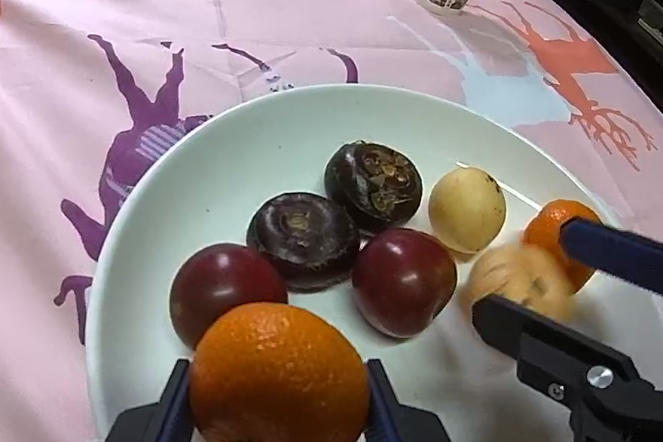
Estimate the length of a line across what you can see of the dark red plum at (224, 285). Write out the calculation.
Actual size ≈ 3.6 cm
Opposite edges: (169, 313), (269, 263)
Size in pixels = √((269 − 169)² + (313 − 263)²) = 112 px
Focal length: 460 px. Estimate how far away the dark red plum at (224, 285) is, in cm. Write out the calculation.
Depth = focal length × actual size / size in pixels = 460 × 3.6 / 112 = 14.8 cm
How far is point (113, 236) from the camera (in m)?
0.153
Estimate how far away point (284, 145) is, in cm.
20.8
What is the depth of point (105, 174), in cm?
21.3
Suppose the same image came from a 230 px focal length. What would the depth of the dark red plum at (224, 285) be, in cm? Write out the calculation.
Depth = focal length × actual size / size in pixels = 230 × 3.6 / 112 = 7.4 cm
